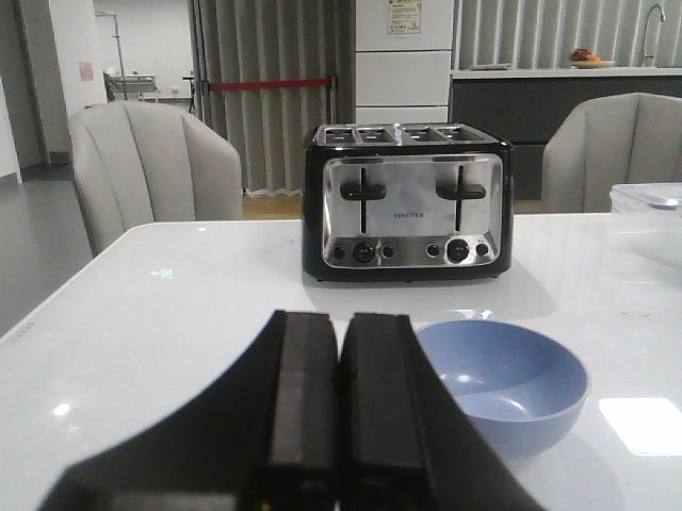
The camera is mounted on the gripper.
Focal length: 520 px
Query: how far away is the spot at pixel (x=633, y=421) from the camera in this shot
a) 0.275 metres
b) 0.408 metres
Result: b
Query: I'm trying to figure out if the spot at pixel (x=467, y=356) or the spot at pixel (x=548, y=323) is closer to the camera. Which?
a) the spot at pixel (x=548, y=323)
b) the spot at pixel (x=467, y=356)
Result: b
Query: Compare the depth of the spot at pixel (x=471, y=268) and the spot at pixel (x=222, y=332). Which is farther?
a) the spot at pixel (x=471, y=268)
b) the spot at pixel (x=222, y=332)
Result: a
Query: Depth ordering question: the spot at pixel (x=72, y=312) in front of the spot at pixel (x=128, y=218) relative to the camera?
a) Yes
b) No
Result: a
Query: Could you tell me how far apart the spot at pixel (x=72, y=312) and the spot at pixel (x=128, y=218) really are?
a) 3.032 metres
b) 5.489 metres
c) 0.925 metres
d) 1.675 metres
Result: c
